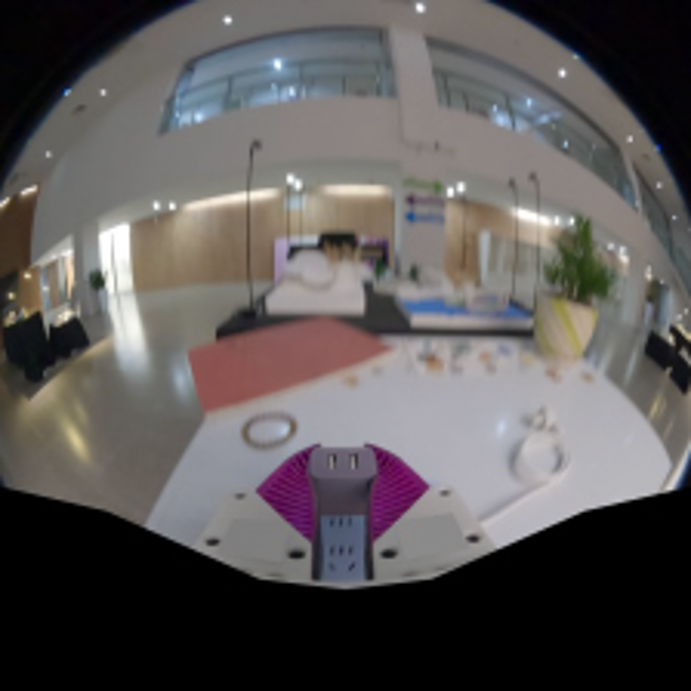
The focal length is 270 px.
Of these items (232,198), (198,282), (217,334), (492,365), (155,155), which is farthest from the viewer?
(198,282)

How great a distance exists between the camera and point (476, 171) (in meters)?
2.89

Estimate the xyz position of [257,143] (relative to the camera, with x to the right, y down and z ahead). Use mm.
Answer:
(-280, -638, 641)

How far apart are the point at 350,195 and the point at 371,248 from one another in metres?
2.11

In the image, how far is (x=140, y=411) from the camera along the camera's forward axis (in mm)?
1440

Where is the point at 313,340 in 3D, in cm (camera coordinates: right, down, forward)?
(-7.1, -0.8, 58.7)

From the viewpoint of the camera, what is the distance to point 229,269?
5.45 m

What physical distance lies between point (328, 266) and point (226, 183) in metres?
4.02

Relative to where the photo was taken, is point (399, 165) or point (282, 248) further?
point (282, 248)

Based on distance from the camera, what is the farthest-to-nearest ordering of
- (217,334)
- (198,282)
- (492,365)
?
(198,282) → (217,334) → (492,365)

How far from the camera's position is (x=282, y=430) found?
1.068ft

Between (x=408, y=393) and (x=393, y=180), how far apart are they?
4.57 m

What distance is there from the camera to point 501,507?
0.651ft

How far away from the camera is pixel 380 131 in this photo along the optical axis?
8.853 feet

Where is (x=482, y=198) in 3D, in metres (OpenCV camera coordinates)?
(2.770, -2.940, 4.352)

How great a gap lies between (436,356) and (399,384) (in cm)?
14.5

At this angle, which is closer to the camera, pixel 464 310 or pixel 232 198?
pixel 464 310

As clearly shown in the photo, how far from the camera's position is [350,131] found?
2707mm

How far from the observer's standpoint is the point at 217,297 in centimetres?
453.1

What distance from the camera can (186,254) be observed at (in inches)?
204.63

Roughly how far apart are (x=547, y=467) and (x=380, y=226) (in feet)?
18.67

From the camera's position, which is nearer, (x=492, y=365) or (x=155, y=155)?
(x=492, y=365)

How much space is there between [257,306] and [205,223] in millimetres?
5560
